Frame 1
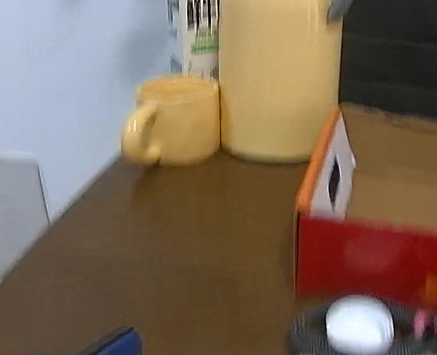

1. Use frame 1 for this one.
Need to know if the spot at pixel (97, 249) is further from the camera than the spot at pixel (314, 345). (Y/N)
Y.
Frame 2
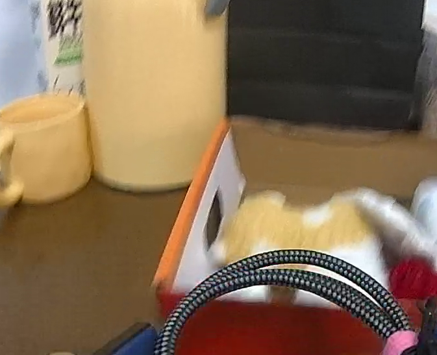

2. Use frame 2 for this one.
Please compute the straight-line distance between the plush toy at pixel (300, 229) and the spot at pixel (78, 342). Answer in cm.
Around 15.8 cm.
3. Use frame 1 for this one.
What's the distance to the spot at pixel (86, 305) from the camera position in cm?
Around 33.5 cm.
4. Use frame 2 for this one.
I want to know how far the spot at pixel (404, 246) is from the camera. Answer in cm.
Around 28.1 cm.
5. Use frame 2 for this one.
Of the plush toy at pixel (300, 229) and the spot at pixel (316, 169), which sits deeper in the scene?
The spot at pixel (316, 169).
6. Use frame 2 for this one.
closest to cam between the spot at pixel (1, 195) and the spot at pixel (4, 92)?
The spot at pixel (1, 195).
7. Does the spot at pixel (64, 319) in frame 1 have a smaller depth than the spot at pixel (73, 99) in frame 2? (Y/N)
Y.
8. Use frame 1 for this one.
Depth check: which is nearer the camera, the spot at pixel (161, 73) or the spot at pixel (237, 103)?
The spot at pixel (237, 103).
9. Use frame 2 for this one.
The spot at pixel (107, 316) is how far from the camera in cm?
Around 30.6 cm.
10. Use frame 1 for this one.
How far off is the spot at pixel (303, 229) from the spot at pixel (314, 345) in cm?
Around 7.9 cm.
